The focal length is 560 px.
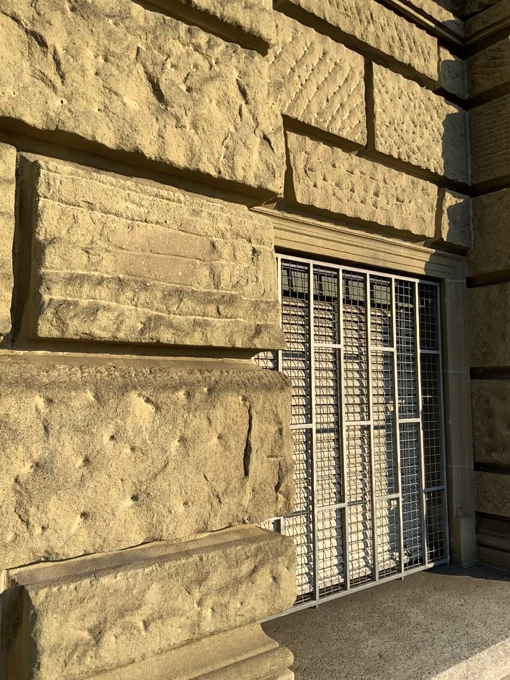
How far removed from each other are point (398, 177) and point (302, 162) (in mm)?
656

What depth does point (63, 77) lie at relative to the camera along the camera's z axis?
1401 mm

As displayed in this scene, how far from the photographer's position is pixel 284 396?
175cm

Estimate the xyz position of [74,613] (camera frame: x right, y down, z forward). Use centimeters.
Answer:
(-41, 64, 128)

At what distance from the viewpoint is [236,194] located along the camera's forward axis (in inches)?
81.2

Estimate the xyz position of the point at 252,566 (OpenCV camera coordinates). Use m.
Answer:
(0.00, 0.65, 1.59)

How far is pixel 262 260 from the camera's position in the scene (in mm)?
1788

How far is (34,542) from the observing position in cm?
123

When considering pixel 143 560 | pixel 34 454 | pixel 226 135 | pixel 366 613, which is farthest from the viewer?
pixel 366 613

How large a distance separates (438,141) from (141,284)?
2267mm

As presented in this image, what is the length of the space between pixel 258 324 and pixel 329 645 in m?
1.22

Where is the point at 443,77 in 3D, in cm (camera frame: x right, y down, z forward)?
(105, -141, 312)

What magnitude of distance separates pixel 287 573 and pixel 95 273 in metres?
1.03

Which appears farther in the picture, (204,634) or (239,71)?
(239,71)

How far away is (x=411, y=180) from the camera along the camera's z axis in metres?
2.87

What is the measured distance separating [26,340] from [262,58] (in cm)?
121

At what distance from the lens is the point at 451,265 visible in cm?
312

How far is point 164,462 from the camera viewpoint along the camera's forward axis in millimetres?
1454

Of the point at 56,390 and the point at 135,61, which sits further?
the point at 135,61

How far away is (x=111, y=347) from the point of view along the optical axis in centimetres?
150

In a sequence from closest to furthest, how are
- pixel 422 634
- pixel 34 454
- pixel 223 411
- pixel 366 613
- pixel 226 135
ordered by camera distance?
pixel 34 454 → pixel 223 411 → pixel 226 135 → pixel 422 634 → pixel 366 613

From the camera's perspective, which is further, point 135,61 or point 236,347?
point 236,347

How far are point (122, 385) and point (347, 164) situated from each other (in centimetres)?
166
